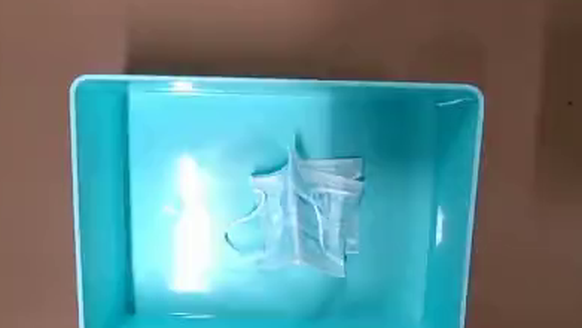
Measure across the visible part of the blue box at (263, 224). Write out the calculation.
True span ≈ 32.4 cm
Edges: (75, 220), (472, 229)
Apparent span = √((472 − 75)² + (229 − 220)²) = 397 px
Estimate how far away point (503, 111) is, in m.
0.55
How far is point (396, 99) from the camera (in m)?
0.54
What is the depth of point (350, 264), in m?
0.57
